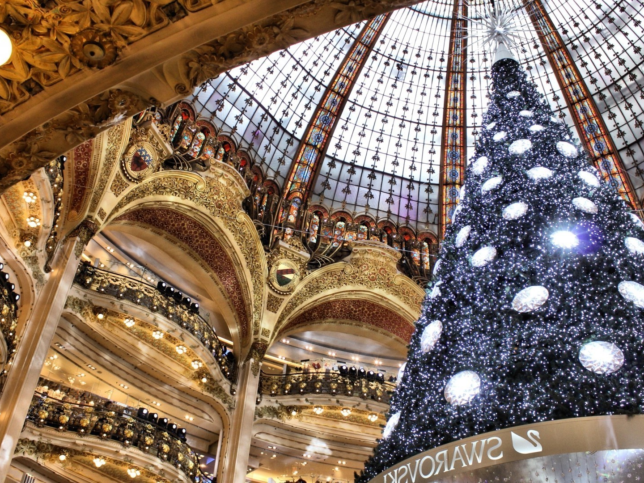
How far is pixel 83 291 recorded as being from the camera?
49.3ft

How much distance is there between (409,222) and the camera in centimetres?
2242

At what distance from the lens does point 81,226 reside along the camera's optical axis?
14543mm

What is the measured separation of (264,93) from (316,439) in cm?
1173

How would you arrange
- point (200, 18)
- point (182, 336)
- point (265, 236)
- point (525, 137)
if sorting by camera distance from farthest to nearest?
point (265, 236) > point (182, 336) > point (525, 137) > point (200, 18)

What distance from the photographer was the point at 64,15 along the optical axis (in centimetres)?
434

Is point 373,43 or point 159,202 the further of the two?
point 373,43

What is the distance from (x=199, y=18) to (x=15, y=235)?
10595 millimetres

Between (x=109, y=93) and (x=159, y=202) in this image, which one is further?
(x=159, y=202)

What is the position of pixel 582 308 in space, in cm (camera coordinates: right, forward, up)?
(298, 682, -77)

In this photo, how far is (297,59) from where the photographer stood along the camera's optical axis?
1965cm

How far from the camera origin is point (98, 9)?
429 cm

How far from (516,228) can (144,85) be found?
532 cm

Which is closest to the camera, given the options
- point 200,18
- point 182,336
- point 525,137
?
point 200,18

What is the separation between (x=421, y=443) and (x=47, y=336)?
9341 mm

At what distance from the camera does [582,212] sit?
7929 millimetres

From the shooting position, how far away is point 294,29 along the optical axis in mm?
4486

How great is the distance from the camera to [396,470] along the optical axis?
6806 mm

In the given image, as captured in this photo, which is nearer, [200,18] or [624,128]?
[200,18]

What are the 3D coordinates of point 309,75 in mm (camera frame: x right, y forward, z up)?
(-421, 20153, 5623)

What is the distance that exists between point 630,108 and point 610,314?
1551 centimetres

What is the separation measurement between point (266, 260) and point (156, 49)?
15164 mm

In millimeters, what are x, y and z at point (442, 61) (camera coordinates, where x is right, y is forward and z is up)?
(4251, 21012, 6370)
